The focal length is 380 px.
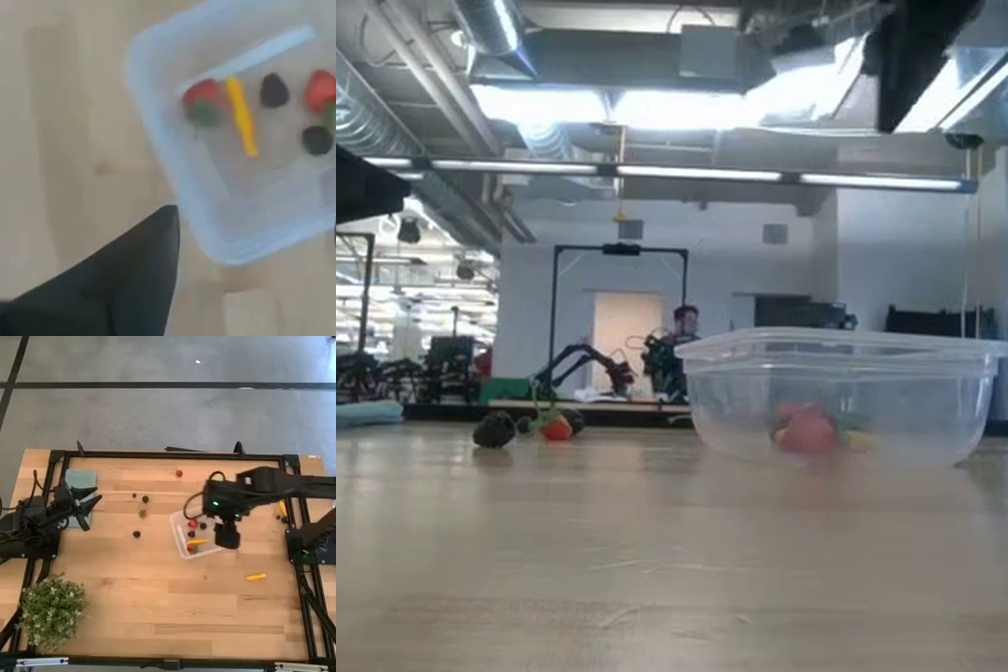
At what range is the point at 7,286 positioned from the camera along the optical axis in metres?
0.369

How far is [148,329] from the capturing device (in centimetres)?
7.9

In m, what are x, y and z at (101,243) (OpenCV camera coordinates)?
(-0.057, 0.067, 0.351)

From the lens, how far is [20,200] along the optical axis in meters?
0.361

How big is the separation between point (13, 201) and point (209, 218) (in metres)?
0.175

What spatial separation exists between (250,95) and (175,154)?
0.267 ft

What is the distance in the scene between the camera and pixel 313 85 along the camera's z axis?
0.995 feet

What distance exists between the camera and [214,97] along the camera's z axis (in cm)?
32.2

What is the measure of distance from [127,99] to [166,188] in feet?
0.273

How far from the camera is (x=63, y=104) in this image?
347 millimetres

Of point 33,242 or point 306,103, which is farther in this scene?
point 33,242

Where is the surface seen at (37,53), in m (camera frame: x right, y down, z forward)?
(-0.110, -0.098, 0.347)

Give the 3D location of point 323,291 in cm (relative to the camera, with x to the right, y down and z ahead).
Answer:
(13.7, 10.8, 31.9)

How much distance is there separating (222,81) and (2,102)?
19.2 cm

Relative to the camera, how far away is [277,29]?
1.011 feet

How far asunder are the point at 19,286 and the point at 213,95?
9.57 inches

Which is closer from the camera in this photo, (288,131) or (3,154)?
(288,131)

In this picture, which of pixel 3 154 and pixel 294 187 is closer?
pixel 294 187

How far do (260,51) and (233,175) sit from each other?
10.7 centimetres

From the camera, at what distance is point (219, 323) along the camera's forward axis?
33.7 cm

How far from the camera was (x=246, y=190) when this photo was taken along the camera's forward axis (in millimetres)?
325
